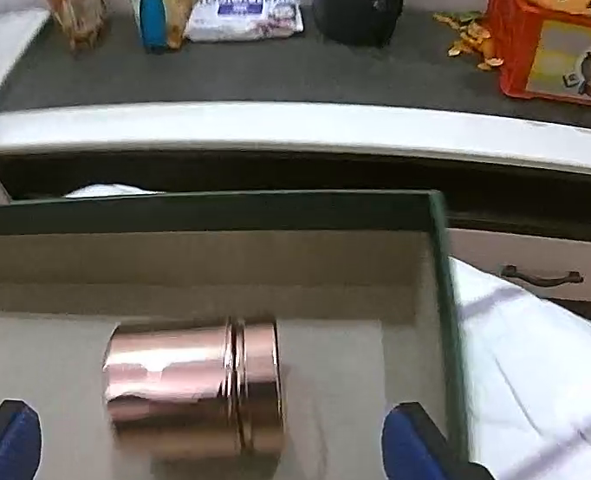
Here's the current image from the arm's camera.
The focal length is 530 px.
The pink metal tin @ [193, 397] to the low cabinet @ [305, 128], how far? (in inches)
The actual distance between the pink metal tin @ [193, 397] and the low cabinet @ [305, 128] is close to 23.9 inches.
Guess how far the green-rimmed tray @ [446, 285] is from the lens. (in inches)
The green-rimmed tray @ [446, 285] sits 6.1 inches from the camera.
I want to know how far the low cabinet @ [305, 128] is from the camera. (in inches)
The low cabinet @ [305, 128] is at a depth of 28.3 inches.
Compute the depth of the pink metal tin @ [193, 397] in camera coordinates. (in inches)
The pink metal tin @ [193, 397] is at a depth of 5.7 inches.
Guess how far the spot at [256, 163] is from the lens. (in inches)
The spot at [256, 163] has a depth from the camera of 29.2 inches.
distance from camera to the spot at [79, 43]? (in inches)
The depth of the spot at [79, 43] is 34.9 inches.
